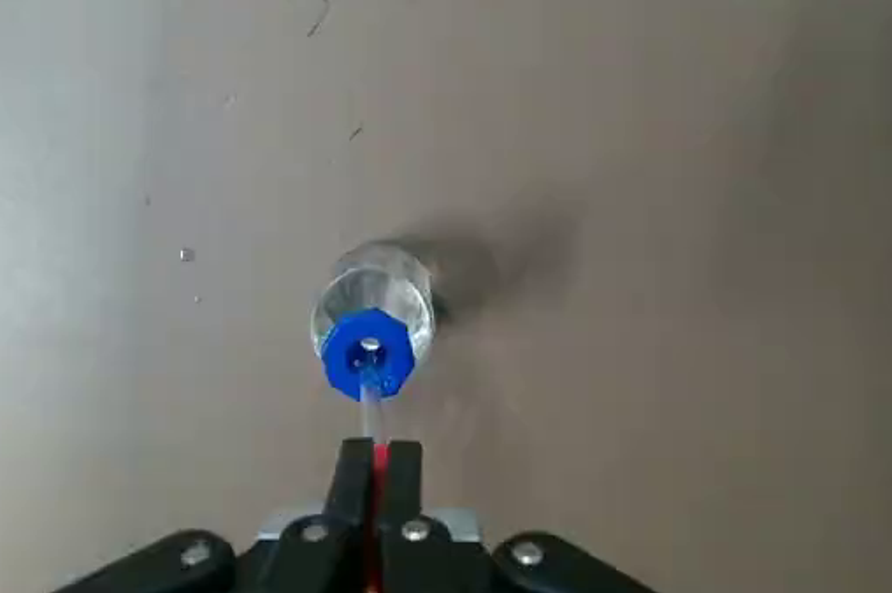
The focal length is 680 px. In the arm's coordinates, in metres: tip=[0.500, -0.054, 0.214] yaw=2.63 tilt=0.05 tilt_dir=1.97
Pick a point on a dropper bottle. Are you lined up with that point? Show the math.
Dropper bottle: pixel (371, 313)
Going straight down, the gripper lands at: (390, 338)
Offset right in the picture: about -0.007 m
Offset up in the picture: about 0.009 m
Picture right, in the arm's axes = (cos(yaw), sin(yaw)) = (cos(2.63), sin(2.63)) = (-0.872, 0.490)
Picture up, in the arm's axes = (-sin(yaw), cos(yaw)) = (-0.490, -0.872)
Move = offset right * picture right + offset up * picture up = -0.007 * (-0.872, 0.490) + 0.009 * (-0.490, -0.872) = (0.002, -0.011) m
Target = tip + move = (0.500, -0.054) + (0.002, -0.011) = (0.502, -0.065) m
Length of the move = sqrt(0.002^2 + (-0.011)^2) = 0.011 m
Lined up (within 0.02 m)? 0.011 < 0.02, so yes
